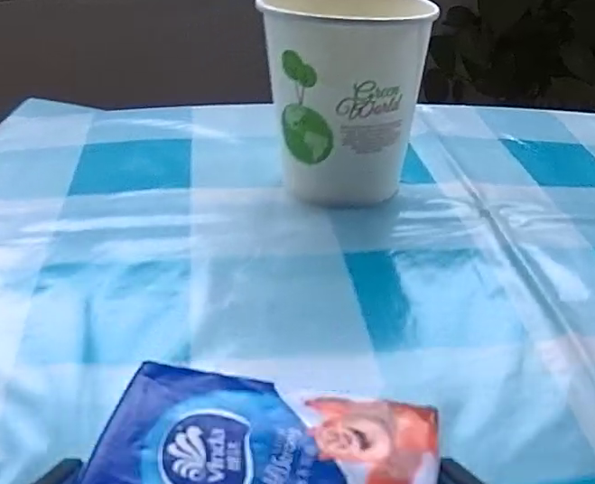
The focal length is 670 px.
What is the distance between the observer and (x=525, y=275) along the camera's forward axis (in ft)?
0.781

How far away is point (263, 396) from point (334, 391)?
0.052 m

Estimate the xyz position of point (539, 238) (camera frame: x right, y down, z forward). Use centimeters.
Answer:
(9.9, -0.3, 26.2)

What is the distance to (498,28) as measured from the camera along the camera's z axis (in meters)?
0.780

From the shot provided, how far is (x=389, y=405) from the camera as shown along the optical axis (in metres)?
0.134

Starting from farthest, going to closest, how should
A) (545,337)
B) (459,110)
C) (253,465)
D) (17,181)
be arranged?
(459,110) → (17,181) → (545,337) → (253,465)

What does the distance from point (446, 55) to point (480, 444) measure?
0.773 m

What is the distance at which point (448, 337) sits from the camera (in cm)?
20.6

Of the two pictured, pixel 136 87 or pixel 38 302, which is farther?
pixel 136 87

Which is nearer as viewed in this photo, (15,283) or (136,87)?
(15,283)

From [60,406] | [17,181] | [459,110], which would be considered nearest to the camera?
[60,406]

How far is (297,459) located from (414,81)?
6.97 inches

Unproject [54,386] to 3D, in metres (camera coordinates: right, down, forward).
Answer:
(-0.069, 0.040, 0.179)

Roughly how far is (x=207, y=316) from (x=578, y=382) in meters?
0.118

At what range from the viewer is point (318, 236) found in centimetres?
25.5

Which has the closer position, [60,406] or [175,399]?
[175,399]

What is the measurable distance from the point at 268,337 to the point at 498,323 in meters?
0.076

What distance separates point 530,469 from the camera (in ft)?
0.524

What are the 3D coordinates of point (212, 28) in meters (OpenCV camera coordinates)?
(-0.109, -0.283, 0.851)

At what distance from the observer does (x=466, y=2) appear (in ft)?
2.811

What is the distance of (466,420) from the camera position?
0.175 m

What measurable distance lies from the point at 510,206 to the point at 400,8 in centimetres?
9.7

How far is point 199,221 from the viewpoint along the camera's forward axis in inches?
10.39
